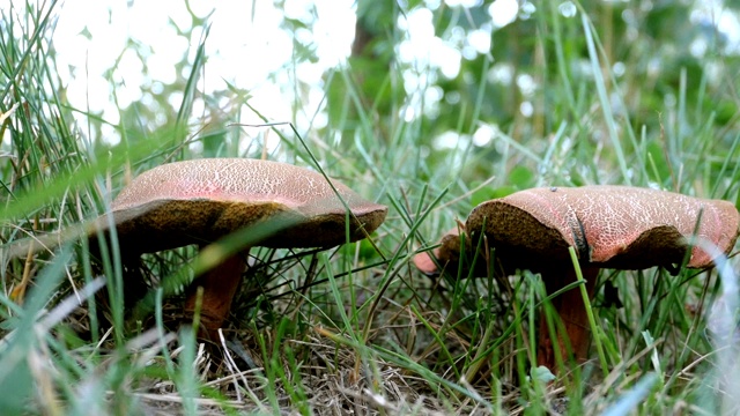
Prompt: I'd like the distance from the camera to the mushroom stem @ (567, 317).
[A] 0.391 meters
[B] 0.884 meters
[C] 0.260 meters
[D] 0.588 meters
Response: [C] 0.260 meters

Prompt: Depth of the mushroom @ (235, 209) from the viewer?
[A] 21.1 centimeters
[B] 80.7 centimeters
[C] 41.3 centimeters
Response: [A] 21.1 centimeters

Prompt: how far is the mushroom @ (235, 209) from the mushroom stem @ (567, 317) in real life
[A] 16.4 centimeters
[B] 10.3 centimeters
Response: [B] 10.3 centimeters

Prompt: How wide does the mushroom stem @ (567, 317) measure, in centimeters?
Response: 1.3 centimeters

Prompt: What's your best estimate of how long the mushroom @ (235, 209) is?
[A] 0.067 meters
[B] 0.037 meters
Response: [A] 0.067 meters

